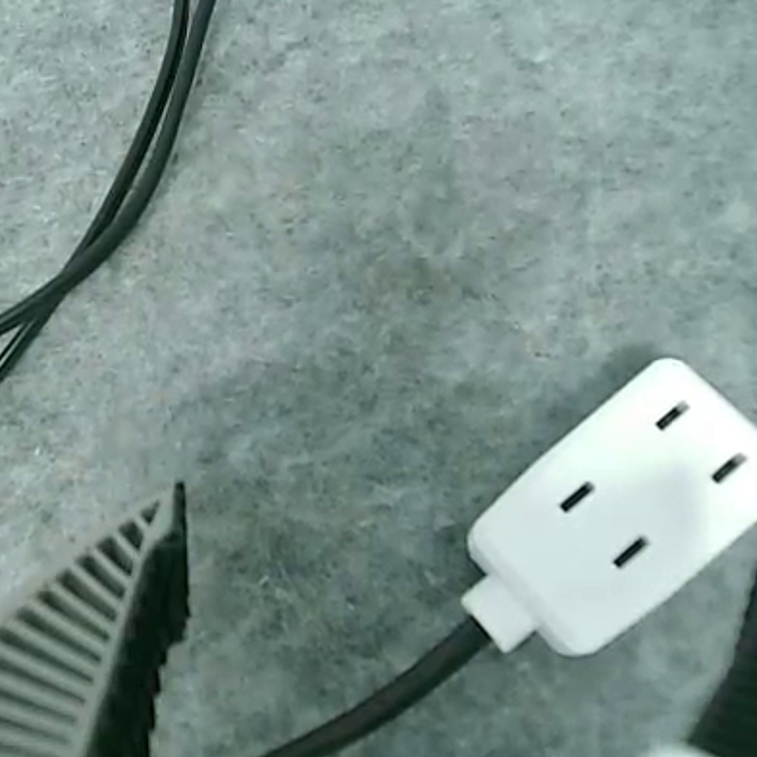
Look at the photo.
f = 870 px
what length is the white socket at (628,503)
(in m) Approximately 0.049m.
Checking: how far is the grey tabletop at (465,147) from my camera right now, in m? I'd say 0.197m.
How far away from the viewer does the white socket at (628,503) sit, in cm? Close to 14.6cm.
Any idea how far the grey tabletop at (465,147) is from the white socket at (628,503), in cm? Around 9.0cm, point to point.
